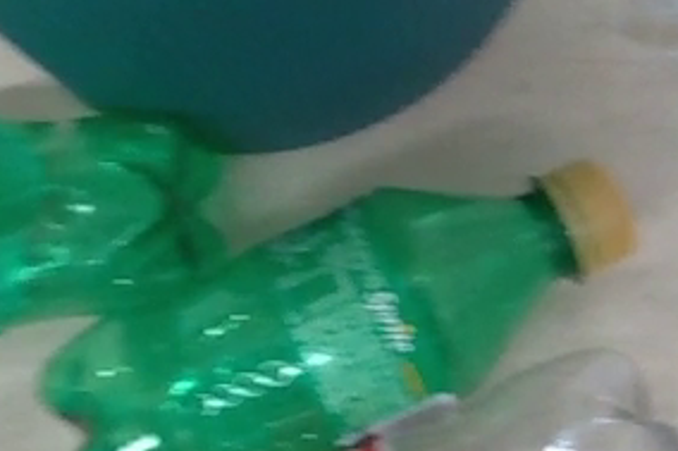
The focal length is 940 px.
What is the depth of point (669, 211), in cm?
28.6
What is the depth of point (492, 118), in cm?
30.4
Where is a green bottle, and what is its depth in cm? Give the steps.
Position in the image: (383, 304)
Edges: (294, 229), (384, 418)
Apparent span = sqrt((384 - 294)**2 + (418 - 229)**2) = 209 px
True span ~ 5.3 cm
Depth = focal length * true span / apparent span = 940 * 5.3 / 209 = 23.8 cm
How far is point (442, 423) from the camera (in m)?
0.238
